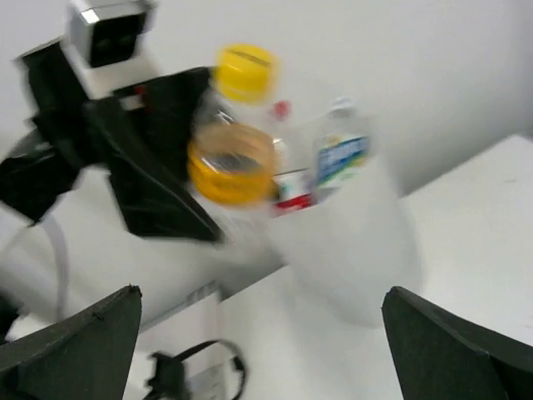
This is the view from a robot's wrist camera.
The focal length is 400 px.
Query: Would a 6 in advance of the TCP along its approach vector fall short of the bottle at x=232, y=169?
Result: No.
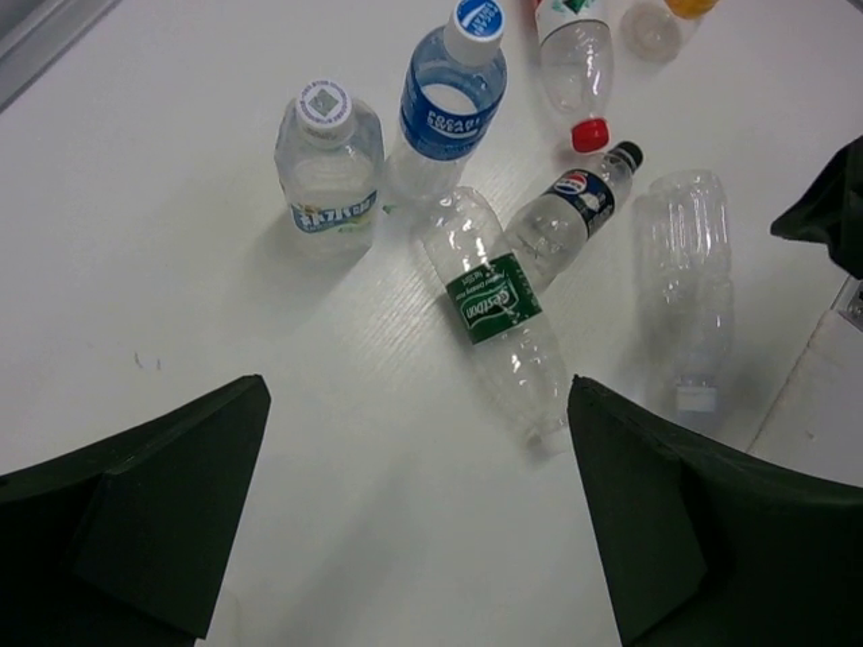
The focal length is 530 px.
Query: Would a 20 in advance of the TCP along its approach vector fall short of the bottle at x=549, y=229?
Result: No.
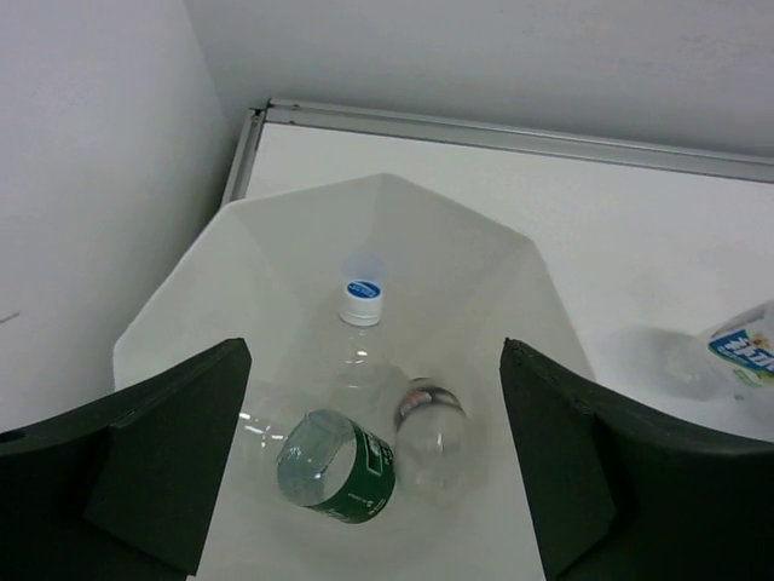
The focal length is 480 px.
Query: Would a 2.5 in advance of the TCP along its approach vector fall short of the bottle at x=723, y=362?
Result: Yes.
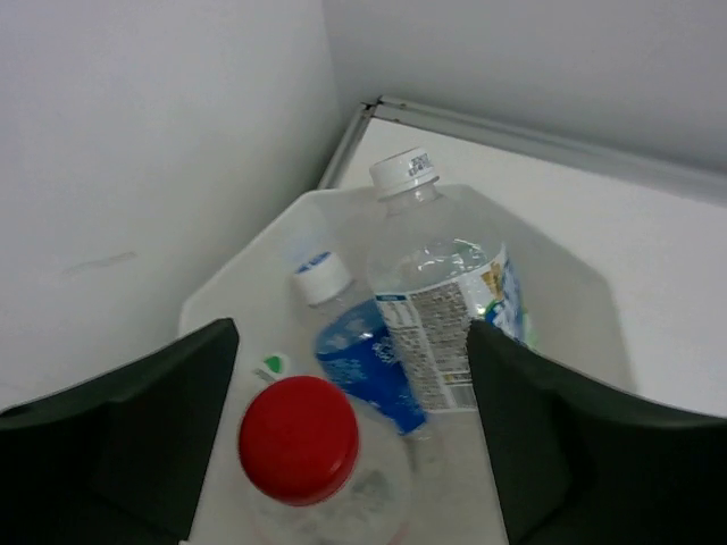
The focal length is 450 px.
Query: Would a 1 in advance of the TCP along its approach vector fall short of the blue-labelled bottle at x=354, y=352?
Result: Yes.
